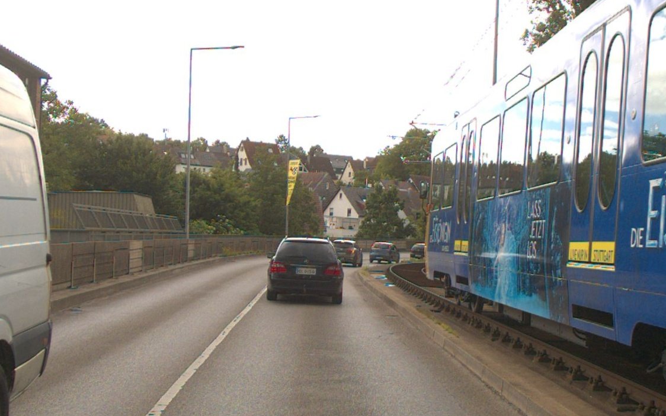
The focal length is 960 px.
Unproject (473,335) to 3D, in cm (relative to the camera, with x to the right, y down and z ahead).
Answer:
(204, 176, 1387)

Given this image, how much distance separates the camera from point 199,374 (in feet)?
34.1

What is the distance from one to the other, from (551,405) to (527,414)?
0.50 meters

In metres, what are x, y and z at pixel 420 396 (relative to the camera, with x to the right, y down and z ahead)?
(0.85, 1.75, 9.29)

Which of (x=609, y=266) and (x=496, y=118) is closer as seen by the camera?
(x=609, y=266)

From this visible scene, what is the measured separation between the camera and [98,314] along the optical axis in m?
17.3

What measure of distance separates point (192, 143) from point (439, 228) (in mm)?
32540

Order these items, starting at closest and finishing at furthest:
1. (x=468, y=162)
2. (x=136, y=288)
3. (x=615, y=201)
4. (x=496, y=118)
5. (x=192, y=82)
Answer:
(x=615, y=201) < (x=496, y=118) < (x=468, y=162) < (x=136, y=288) < (x=192, y=82)

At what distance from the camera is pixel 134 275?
86.2 feet

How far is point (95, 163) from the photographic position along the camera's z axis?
71038 mm

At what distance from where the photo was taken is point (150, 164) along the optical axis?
238ft

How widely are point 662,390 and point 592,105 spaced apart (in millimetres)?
2532

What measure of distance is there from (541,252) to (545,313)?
65cm

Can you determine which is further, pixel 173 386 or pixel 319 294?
pixel 319 294

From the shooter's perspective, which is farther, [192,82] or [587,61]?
[192,82]

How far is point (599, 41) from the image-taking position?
8626 millimetres

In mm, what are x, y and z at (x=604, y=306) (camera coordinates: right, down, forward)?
(2354, 815, 8256)

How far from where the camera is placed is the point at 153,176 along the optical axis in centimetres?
7144

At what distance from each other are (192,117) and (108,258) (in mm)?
26973

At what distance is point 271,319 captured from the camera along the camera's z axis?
17.5 metres

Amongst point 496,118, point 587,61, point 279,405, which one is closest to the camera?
point 279,405

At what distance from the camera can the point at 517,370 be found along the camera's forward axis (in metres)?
10.1

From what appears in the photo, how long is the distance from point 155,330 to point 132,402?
631 cm
